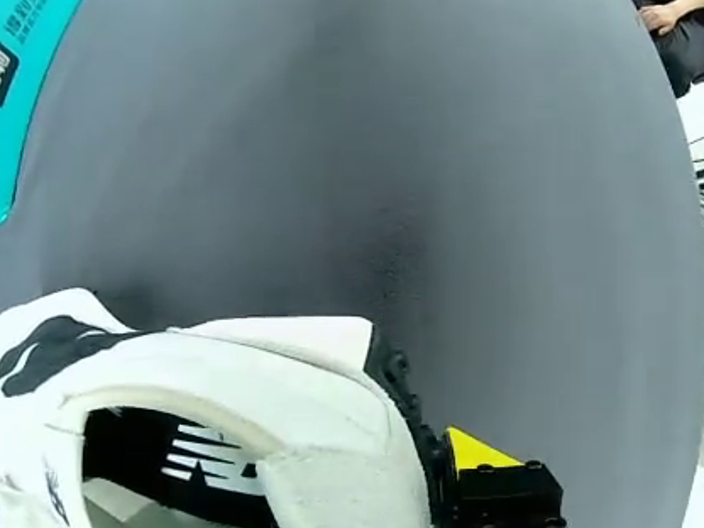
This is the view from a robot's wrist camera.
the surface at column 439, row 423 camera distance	21 cm
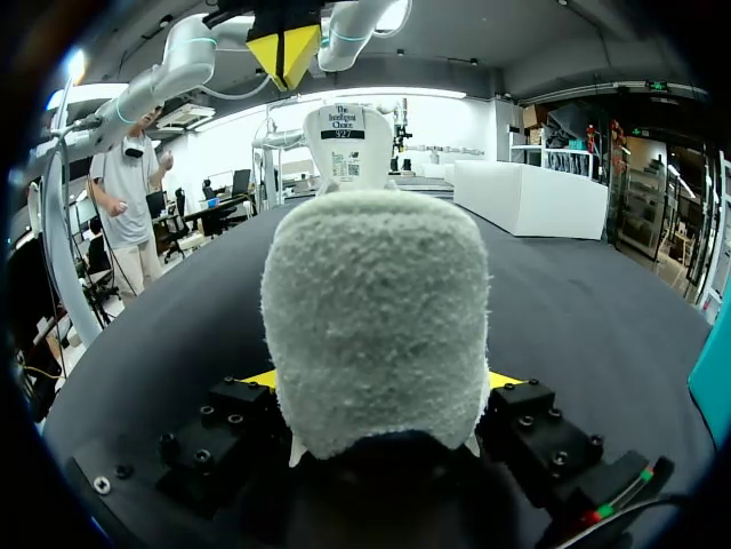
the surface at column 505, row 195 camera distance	42 cm
